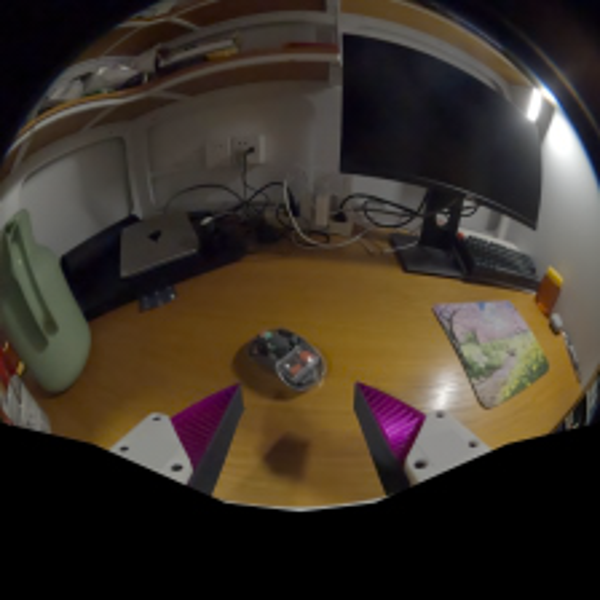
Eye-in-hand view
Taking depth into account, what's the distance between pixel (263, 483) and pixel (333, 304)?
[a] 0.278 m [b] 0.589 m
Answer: a
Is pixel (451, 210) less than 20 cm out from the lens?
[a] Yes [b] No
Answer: b
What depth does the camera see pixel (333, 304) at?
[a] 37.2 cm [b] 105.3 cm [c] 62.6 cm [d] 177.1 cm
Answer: a
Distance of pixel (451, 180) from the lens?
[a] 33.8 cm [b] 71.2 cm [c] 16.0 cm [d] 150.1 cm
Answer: a
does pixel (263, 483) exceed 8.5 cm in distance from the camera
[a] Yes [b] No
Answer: a
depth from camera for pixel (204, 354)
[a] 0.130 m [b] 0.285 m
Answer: b
